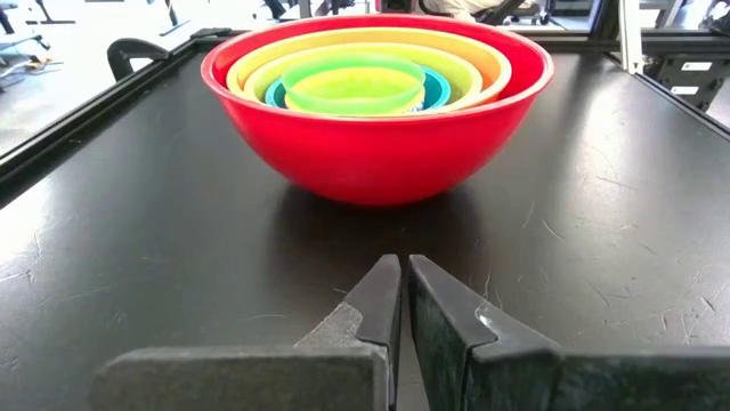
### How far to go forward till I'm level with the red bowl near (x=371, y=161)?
approximately 110 millimeters

